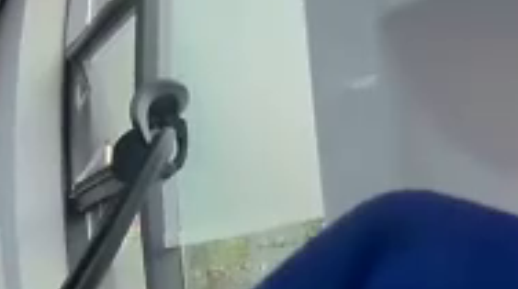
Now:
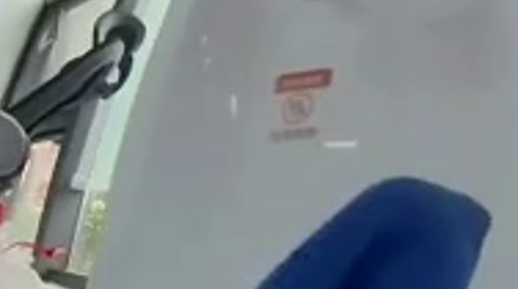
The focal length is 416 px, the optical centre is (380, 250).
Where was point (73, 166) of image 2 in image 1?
[159, 225]
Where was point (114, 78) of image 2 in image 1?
[174, 152]
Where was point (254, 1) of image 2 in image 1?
out of view
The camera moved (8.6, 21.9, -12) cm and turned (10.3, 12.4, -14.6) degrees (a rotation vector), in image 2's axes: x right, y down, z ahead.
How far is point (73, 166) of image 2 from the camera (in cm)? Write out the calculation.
Same point in image 1: (159, 225)
Lens distortion: too large to triangulate
Depth ≈ 131.8 cm
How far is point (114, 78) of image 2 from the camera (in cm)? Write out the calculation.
Same point in image 1: (174, 152)
Lens distortion: too large to triangulate
Depth ≈ 85.5 cm
